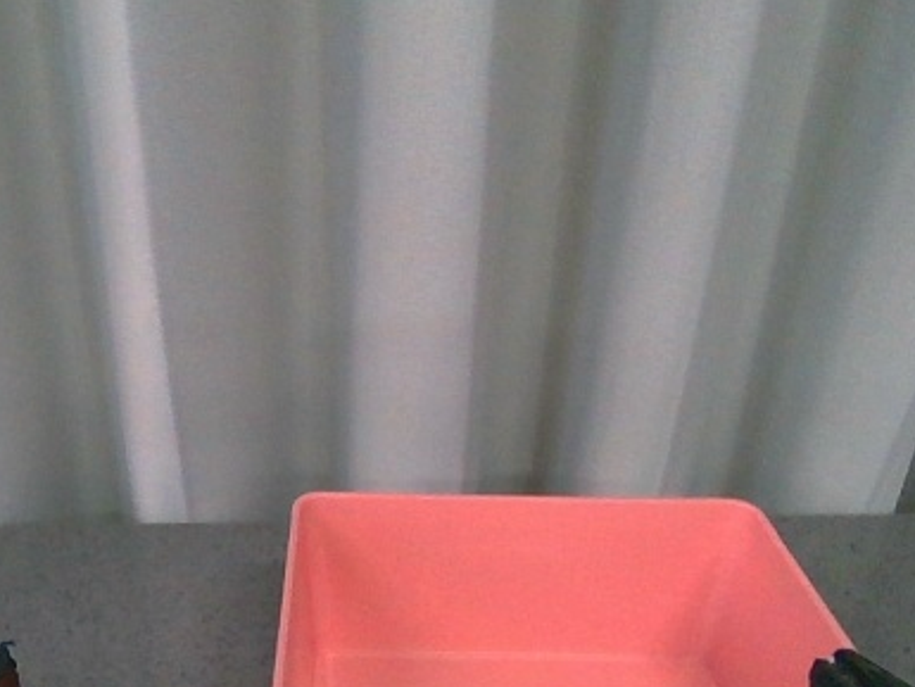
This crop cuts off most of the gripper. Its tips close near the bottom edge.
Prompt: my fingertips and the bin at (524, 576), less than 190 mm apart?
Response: No

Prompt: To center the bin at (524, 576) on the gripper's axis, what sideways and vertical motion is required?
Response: Right by 103 mm; down by 248 mm

